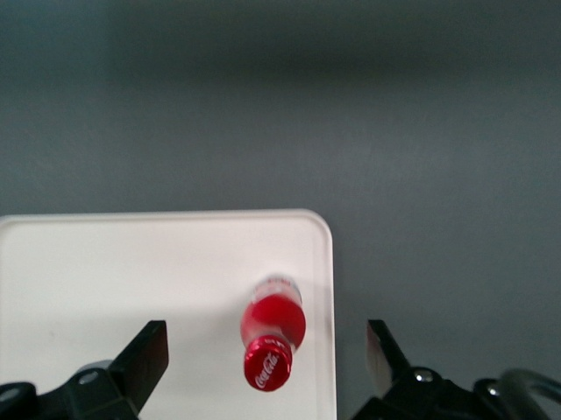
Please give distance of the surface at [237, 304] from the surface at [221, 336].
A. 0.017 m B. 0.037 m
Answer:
B.
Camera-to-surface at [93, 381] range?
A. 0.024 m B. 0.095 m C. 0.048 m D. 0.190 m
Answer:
B.
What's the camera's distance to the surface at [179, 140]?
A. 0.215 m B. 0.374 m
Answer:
B.
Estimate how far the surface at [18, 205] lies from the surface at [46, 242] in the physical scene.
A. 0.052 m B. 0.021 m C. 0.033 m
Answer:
A.
